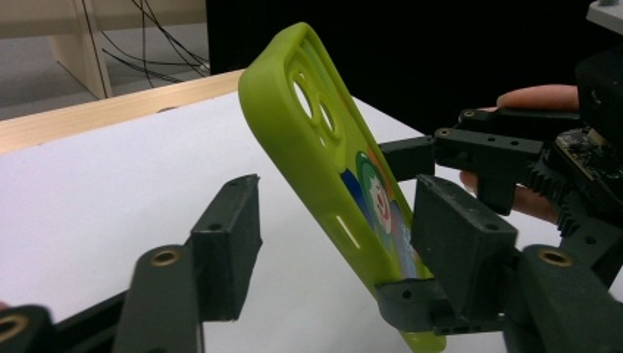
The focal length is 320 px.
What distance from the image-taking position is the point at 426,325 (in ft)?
0.37

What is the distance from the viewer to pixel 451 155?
16.7 cm

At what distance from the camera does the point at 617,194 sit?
11.3 centimetres

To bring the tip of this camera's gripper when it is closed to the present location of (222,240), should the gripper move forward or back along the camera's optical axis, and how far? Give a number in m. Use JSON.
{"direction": "back", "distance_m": 0.040}

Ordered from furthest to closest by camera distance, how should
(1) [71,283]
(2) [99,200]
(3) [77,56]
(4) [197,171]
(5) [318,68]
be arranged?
(3) [77,56]
(4) [197,171]
(2) [99,200]
(1) [71,283]
(5) [318,68]

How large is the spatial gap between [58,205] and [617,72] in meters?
0.36

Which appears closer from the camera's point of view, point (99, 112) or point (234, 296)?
point (234, 296)

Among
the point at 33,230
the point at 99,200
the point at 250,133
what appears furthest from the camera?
the point at 250,133

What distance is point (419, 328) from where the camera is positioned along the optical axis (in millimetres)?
113

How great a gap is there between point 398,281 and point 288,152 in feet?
0.21

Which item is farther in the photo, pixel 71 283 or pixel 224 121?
pixel 224 121

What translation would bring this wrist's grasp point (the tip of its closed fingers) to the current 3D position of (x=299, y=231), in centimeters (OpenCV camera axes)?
(-2.0, 4.1, 17.5)

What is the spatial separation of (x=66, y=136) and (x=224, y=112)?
178 mm

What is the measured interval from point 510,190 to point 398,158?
6.0 cm

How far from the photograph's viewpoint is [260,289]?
9.42 inches

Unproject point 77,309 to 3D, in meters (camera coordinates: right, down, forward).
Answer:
(-0.151, 0.085, 0.204)

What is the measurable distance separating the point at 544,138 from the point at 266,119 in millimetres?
147

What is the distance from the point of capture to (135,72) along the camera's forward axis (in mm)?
1793

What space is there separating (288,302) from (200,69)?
1979mm

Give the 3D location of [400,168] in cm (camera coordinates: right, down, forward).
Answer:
(4.9, -0.5, 17.5)

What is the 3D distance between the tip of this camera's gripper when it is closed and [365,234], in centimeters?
1.7

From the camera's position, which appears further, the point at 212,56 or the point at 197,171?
the point at 212,56

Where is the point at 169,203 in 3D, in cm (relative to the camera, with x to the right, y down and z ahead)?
(-12.7, 2.4, 28.6)

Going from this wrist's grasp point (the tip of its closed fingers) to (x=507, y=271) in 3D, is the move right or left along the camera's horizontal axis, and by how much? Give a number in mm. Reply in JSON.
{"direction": "right", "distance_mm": 34}

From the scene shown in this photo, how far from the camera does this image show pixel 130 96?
17.59 inches

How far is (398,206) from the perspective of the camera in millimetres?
164

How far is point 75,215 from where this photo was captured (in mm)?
258
